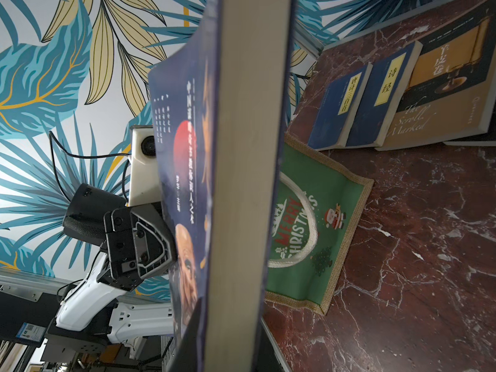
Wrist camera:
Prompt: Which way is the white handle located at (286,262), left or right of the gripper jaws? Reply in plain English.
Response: Horizontally, the white handle located at (286,262) is offset from the gripper to the right.

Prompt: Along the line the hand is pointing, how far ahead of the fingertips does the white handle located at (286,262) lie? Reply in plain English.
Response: The fingertips would come level with the white handle located at (286,262) after a forward move of 189 mm.

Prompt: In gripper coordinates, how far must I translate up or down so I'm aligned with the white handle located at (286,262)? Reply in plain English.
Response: In the gripper frame, the vertical correction needed to align with the white handle located at (286,262) is 162 mm down.

